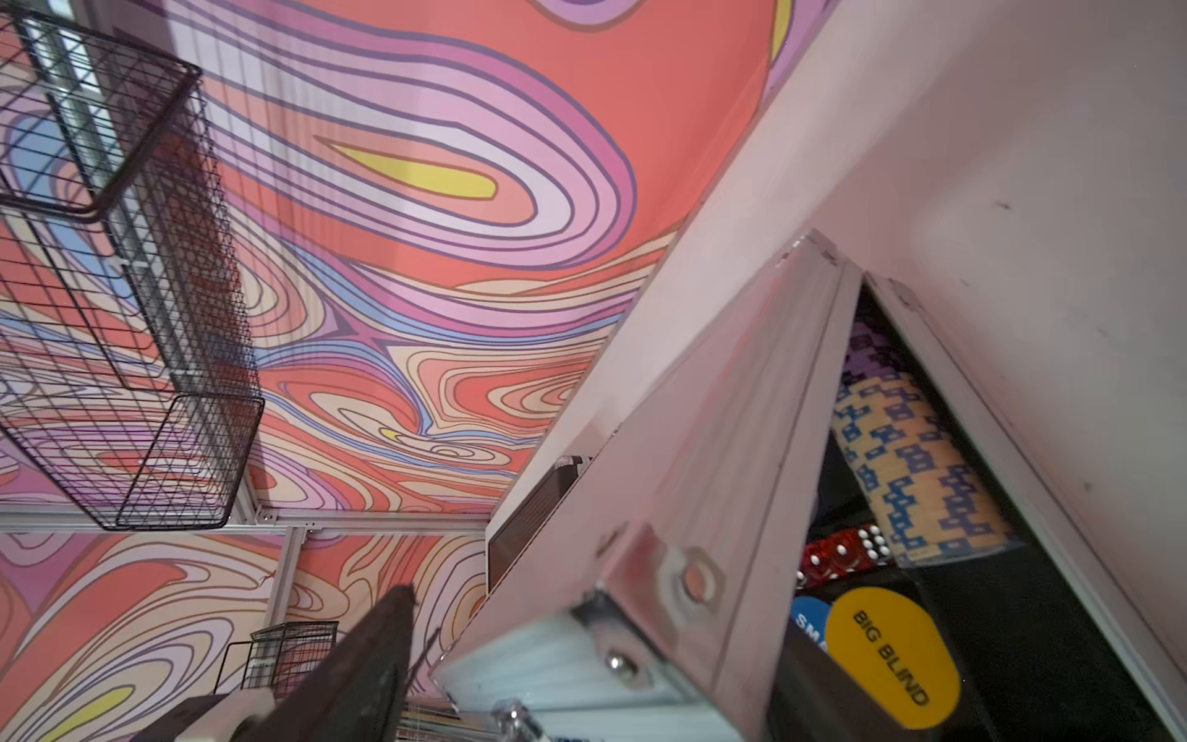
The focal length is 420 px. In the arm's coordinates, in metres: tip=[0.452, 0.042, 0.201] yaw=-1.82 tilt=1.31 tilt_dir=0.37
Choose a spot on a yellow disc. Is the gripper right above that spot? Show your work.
Yellow disc: pixel (891, 656)
Spot straight below the gripper: (993, 602)
Gap right in the image: about -0.046 m
Gap up in the image: about -0.023 m
Image right, in the arm's axes = (cos(yaw), sin(yaw)) = (cos(-1.82), sin(-1.82)) = (-0.247, -0.969)
Image up, in the arm's axes = (-sin(yaw), cos(yaw)) = (0.969, -0.247)
Move = gap right * image right + gap up * image up = -0.046 * (-0.247, -0.969) + (-0.023) * (0.969, -0.247) = (-0.011, 0.050) m
Target = tip + move = (0.452, 0.042) + (-0.011, 0.050) = (0.441, 0.092) m
Distance to move = sqrt((-0.011)^2 + 0.050^2) = 0.051 m
Lined up (within 0.02 m)? 0.051 >= 0.02, so no
